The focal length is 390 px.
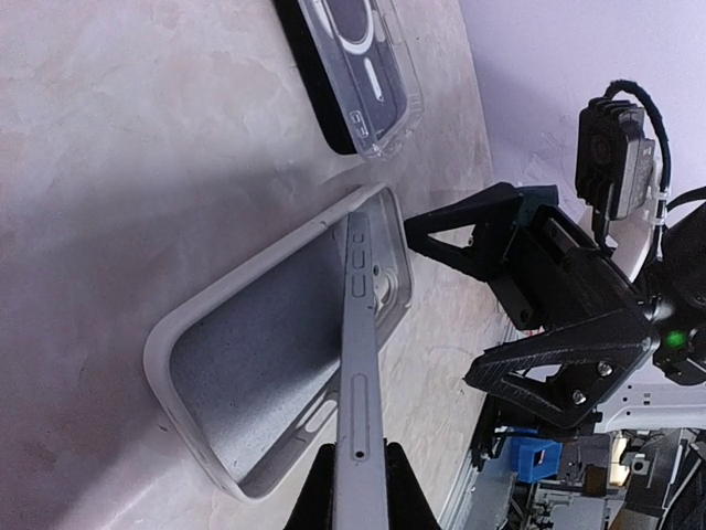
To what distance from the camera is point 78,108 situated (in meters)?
0.076

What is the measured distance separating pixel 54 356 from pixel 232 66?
0.351 ft

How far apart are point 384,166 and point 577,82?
0.399 m

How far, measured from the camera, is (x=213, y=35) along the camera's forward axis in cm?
11.1

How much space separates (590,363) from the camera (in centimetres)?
14.5

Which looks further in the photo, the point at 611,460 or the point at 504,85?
the point at 611,460

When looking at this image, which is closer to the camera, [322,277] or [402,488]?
[402,488]

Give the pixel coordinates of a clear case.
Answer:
(355, 66)

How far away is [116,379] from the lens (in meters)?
0.089

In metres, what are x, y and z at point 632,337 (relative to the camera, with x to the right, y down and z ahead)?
(0.114, 0.029, 0.130)

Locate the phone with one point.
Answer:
(359, 364)

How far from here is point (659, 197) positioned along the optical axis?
142mm

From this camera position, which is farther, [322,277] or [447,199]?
[447,199]

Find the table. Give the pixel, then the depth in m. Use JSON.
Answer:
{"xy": [110, 166], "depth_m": 0.087}

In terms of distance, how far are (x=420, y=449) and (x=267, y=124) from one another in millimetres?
256

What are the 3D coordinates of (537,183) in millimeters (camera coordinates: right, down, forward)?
(269, -120, 521)

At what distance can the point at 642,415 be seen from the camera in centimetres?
36.6

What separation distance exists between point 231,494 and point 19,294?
93 mm

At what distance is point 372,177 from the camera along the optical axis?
0.204 m

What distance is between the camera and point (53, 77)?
69 mm
